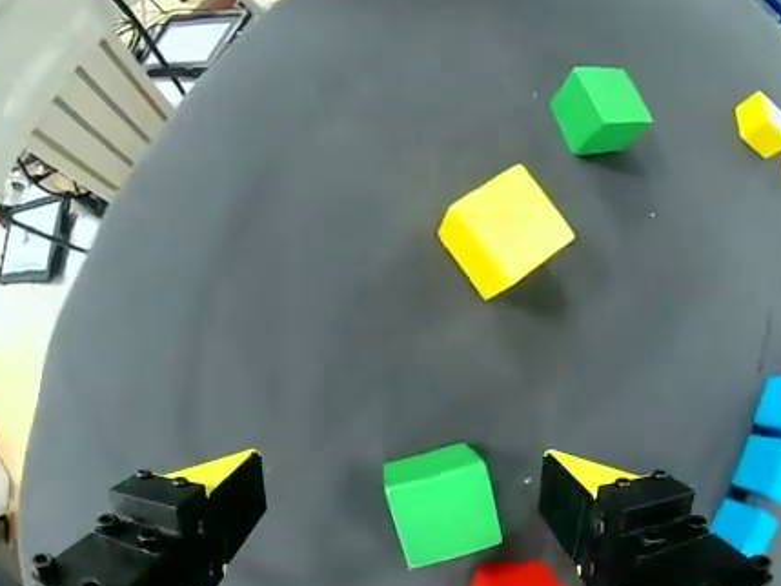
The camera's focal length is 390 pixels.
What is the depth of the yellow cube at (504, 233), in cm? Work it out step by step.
Real span ≈ 2.9 cm
Edge pixels: (474, 190), (531, 270)
Span in the image = √((531 - 474)² + (270 - 190)²) = 98 px
Depth = focal length × real span / span in the image = 390 × 2.9 / 98 = 11.5 cm
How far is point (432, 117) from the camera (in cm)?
14.2
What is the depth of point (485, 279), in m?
0.122
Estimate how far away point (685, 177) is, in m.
0.149
